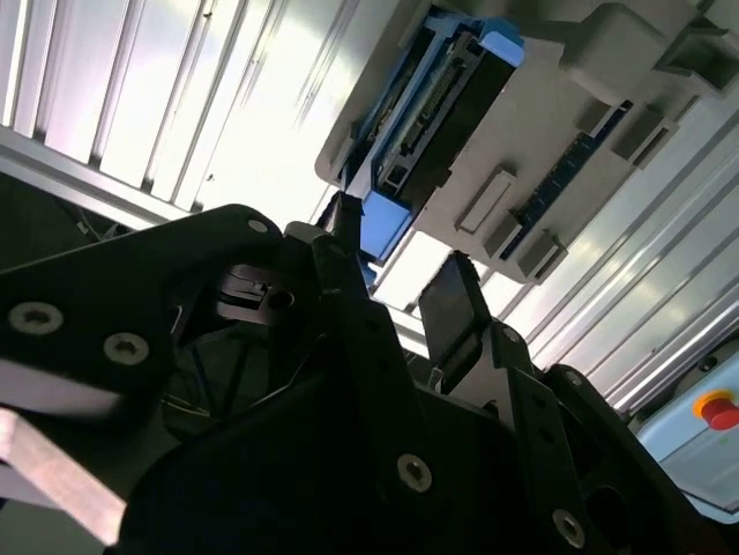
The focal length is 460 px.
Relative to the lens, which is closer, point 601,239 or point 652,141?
point 652,141

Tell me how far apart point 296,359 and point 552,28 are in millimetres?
205

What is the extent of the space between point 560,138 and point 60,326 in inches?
13.32

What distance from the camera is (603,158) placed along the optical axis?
336 millimetres

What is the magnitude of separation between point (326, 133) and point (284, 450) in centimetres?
29.7

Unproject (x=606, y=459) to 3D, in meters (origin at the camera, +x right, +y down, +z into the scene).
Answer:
(0.051, 0.039, 0.097)

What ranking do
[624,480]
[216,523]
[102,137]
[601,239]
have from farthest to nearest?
[601,239], [102,137], [624,480], [216,523]

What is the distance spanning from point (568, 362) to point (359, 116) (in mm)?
312

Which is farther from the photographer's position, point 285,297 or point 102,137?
point 102,137

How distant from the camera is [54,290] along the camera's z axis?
0.068 metres

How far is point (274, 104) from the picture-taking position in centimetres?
32.4

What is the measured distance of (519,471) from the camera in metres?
0.075

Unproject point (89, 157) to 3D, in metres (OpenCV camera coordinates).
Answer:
(-0.209, -0.088, 0.341)

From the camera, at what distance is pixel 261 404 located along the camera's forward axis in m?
0.073

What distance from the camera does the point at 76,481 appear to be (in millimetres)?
59

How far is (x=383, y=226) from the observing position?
0.645 feet

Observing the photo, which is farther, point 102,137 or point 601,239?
point 601,239

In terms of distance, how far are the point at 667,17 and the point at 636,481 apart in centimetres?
31.9

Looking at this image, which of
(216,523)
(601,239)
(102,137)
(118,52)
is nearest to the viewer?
(216,523)

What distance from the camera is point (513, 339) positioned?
0.117m

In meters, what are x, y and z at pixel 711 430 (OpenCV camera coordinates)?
(0.343, 0.155, 0.451)

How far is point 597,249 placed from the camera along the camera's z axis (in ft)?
1.267

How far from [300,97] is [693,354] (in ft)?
1.439
